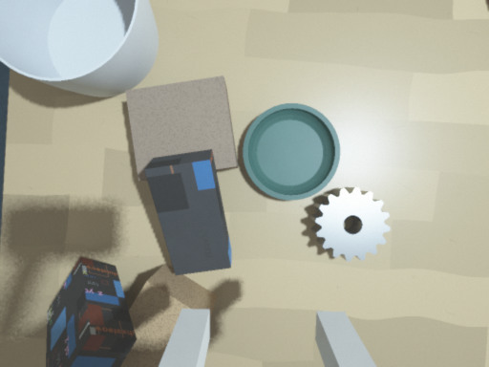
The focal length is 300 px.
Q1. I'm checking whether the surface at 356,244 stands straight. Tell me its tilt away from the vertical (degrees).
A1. 90 deg

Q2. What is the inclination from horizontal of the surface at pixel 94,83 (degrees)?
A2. 86 deg

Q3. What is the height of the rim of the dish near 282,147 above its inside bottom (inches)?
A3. 0.4 inches

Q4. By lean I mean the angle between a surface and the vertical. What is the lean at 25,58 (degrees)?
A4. 6 deg

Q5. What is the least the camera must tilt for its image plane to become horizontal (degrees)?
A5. 2 deg

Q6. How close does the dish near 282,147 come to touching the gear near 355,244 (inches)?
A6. 0.2 inches

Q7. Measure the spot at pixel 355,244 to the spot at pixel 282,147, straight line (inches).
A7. 3.7 inches

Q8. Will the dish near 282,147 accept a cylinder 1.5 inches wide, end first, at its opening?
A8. Yes

